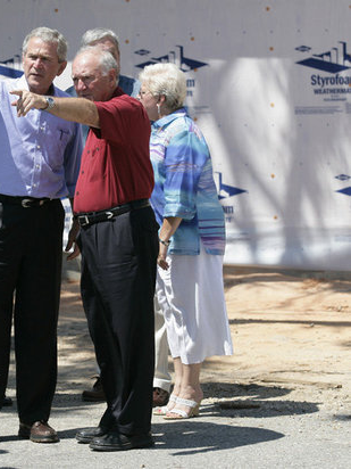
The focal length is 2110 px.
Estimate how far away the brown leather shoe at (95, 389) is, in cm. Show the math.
Opposite edges: (98, 375), (98, 402)
True size across the view ≈ 16.5 cm
Size in the image = 402 - 375 = 27 px
Distance = focal length * true size / size in the image = 2110 * 16.5 / 27 = 1289.4 cm
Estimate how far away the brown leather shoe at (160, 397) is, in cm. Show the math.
Opposite edges: (157, 387), (157, 407)
True size across the view ≈ 11.9 cm
Size in the image = 407 - 387 = 20 px
Distance = focal length * true size / size in the image = 2110 * 11.9 / 20 = 1255.5 cm
